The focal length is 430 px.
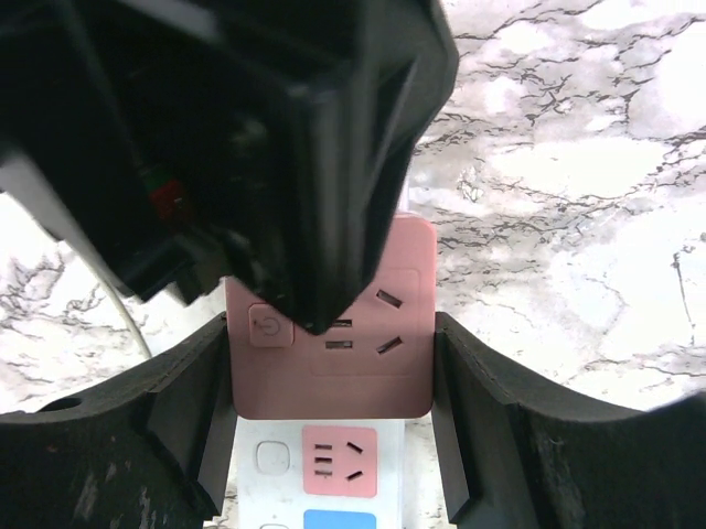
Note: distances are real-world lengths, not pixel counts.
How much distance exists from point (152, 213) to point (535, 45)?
194 mm

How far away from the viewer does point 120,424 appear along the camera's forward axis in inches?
2.65

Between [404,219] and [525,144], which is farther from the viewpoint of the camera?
[525,144]

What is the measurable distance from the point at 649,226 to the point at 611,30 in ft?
0.29

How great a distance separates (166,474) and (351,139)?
0.07m

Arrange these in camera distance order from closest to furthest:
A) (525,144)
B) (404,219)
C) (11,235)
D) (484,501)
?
(484,501)
(404,219)
(525,144)
(11,235)

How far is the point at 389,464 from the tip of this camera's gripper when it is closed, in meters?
0.06

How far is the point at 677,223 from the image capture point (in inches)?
7.67

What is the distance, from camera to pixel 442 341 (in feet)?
0.39

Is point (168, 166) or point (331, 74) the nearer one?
point (331, 74)

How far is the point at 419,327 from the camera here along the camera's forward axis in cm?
12.1

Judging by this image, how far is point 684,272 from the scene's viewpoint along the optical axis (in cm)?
19.7

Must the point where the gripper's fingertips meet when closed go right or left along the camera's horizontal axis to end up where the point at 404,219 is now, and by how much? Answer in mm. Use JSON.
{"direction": "right", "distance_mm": 19}

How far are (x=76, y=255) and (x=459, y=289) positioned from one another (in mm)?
206

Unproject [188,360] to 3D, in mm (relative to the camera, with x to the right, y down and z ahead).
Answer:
(-39, 21, 99)

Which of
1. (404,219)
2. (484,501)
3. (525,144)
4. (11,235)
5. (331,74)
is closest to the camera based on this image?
(331,74)

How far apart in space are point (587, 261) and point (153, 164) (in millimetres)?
195

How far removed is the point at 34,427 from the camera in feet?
0.16

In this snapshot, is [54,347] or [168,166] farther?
[54,347]

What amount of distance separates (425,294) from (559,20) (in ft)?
0.51

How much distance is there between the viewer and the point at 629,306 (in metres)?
0.20

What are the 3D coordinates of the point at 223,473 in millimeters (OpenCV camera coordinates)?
(-36, 55, 115)

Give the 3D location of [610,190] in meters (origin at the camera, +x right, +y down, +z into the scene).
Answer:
(0.117, -0.036, 0.197)

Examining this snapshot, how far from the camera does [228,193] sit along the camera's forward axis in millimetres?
61

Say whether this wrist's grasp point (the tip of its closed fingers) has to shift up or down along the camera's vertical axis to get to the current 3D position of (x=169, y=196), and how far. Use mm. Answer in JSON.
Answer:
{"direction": "up", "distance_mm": 31}

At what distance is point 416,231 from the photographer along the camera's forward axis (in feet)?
0.38

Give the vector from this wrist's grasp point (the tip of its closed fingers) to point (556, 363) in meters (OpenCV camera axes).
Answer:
(0.103, 0.027, 0.060)
